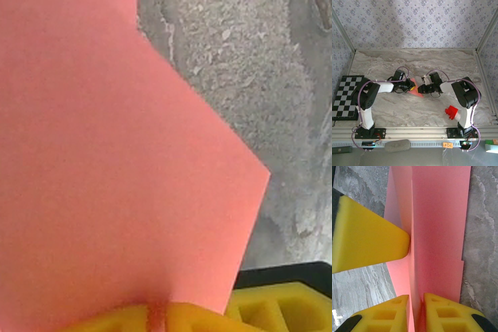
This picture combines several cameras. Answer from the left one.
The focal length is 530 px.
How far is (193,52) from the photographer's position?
12.1 cm

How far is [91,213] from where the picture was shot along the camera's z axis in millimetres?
87

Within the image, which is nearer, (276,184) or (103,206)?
(103,206)

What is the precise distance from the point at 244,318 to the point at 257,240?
70 millimetres

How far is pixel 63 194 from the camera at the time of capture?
83 mm

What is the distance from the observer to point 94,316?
8.4 cm

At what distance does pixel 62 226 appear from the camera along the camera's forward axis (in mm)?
84

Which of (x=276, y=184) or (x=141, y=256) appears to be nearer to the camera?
(x=141, y=256)

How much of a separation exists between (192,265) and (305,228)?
16.3cm

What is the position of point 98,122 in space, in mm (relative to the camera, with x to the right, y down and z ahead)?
(-11, -7, 84)

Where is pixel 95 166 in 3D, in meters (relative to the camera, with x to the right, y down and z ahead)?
(-0.011, 0.000, 0.085)

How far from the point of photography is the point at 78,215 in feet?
0.280

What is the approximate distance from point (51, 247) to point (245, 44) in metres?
0.082

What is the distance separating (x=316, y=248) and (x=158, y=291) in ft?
0.677

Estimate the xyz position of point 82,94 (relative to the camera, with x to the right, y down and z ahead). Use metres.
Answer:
(-0.013, -0.011, 0.082)

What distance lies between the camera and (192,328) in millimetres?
81

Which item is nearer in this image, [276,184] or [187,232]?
[187,232]

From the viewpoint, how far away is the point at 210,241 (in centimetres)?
10.7

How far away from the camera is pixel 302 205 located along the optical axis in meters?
0.236

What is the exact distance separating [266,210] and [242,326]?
0.406 ft
